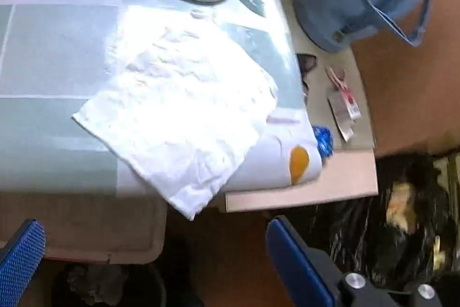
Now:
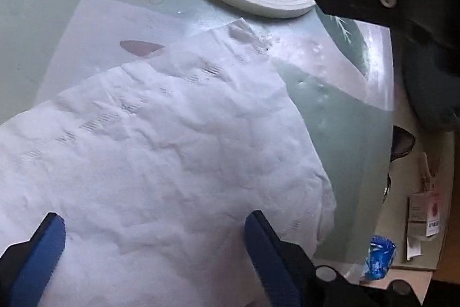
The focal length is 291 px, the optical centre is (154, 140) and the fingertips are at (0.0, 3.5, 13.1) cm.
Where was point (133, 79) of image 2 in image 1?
[160, 47]
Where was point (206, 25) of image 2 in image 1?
[183, 12]
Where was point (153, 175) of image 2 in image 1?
[189, 88]
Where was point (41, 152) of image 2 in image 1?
[132, 94]
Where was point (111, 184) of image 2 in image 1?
[173, 98]
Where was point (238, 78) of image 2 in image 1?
[207, 37]
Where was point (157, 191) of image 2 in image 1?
[195, 95]
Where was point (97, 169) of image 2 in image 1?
[163, 93]
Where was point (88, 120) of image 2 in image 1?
[148, 72]
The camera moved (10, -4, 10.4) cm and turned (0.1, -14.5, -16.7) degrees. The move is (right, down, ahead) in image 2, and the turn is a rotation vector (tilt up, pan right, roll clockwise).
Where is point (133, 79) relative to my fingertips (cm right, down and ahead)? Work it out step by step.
Match in image 1: (160, 47)
Lens distortion: small
Without the rotation = (160, 47) rotated by (-0.1, 14.5, 16.7) degrees = (263, 60)
Disparity in x = 263 − 133 = 130 px
Pixels from centre = 263 − 154 = 109 px
Depth = (focal length × move right − pixels from centre × move ahead) ÷ disparity = (291 × 10 − 109 × 10.4) ÷ 130 = (2910 − 1133.6) ÷ 130 = 1776.4 ÷ 130 = 13.7 cm
Right of the camera = (x − centre x) × depth ÷ focal length = (133 − 154) × 13.7 ÷ 291 = -1.0 cm
Down from the camera = (y − centre y) × depth ÷ focal length = (79 − 140) × 13.7 ÷ 291 = -2.9 cm
From the fingertips = (right, down, depth) − fingertips = (-1.0, -2.9, 13.7) − (0.0, 3.5, 13.1) = (-1.0, -6.4, 0.6) cm
Between the fingers? no
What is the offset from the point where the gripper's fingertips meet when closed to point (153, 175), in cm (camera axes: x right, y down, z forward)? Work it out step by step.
Match in image 1: (189, 88)
Lens distortion: small
Without the rotation = (189, 88) rotated by (-0.1, 14.5, 16.7) degrees = (282, 109)
Disparity in x = 282 − 153 = 129 px
Pixels from centre = 282 − 154 = 128 px
Depth = (focal length × move right − pixels from centre × move ahead) ÷ disparity = (291 × 10 − 128 × 10.4) ÷ 129 = (2910 − 1331.2) ÷ 129 = 1578.8 ÷ 129 = 12.2 cm
Right of the camera = (x − centre x) × depth ÷ focal length = (153 − 154) × 12.2 ÷ 291 = 0.0 cm
Down from the camera = (y − centre y) × depth ÷ focal length = (175 − 140) × 12.2 ÷ 291 = 1.5 cm
From the fingertips = (right, down, depth) − fingertips = (0.0, 1.5, 12.2) − (0.0, 3.5, 13.1) = (0.0, -2.0, -0.9) cm
Between the fingers? no
